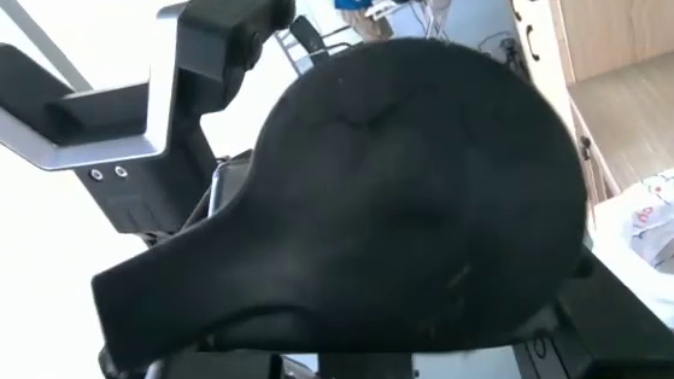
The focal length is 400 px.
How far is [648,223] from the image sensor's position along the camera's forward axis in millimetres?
518

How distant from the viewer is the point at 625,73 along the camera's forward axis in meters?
0.918

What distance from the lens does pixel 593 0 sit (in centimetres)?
87.5

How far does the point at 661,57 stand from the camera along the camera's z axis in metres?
0.889

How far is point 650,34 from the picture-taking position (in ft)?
2.869

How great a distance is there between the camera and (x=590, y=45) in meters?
0.923
